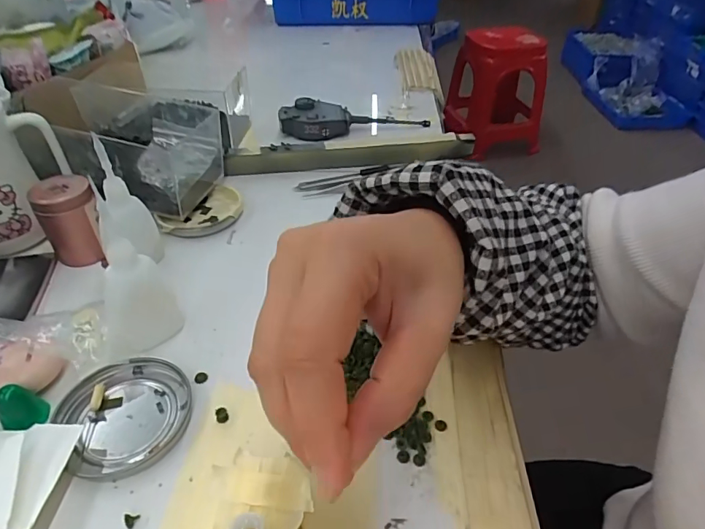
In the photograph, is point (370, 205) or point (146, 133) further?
point (146, 133)

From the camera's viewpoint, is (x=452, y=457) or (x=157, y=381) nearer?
(x=452, y=457)

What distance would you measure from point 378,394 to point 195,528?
15.5 cm

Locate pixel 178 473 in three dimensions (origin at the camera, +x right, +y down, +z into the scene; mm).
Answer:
(-98, 118, 266)

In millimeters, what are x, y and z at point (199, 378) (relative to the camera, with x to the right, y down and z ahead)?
(-102, 76, 315)

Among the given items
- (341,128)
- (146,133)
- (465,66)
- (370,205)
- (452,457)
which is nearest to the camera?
(370,205)

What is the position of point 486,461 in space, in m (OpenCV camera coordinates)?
(0.077, 0.114, 0.272)

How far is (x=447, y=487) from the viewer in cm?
26.0

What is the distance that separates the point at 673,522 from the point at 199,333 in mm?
301

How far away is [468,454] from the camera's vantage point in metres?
0.275

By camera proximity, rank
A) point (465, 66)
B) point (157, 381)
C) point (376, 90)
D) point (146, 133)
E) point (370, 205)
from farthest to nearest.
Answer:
point (465, 66)
point (376, 90)
point (146, 133)
point (157, 381)
point (370, 205)

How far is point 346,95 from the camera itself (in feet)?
3.913

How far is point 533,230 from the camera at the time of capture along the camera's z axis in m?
0.259

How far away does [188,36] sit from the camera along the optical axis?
877 millimetres

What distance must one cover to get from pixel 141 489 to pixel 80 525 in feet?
0.102

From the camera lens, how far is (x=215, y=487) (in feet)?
0.749

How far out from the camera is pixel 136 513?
0.819ft

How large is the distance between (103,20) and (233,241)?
1.295 feet

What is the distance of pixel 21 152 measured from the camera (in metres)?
0.402

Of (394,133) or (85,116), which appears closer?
(85,116)

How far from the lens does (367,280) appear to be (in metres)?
0.159

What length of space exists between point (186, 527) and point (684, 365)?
0.276 m

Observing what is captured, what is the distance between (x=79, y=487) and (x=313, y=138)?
0.438 metres
